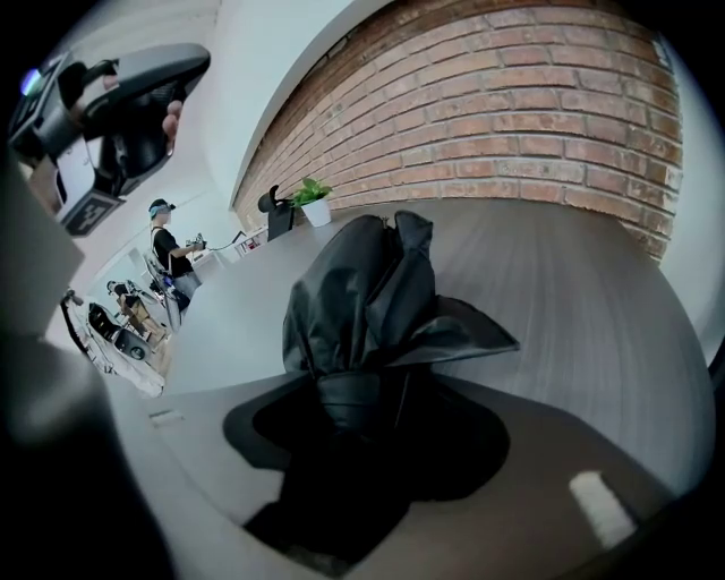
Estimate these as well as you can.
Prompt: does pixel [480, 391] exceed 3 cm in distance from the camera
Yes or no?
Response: Yes.

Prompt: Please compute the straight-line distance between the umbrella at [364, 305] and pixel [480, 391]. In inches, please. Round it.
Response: ~3 in.

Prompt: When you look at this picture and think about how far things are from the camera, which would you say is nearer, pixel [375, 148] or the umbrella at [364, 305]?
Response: The umbrella at [364, 305].

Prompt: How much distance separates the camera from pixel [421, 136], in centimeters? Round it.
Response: ~40 cm.

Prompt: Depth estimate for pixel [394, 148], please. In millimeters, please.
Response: ~481 mm.

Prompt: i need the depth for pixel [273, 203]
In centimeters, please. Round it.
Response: ~101 cm.

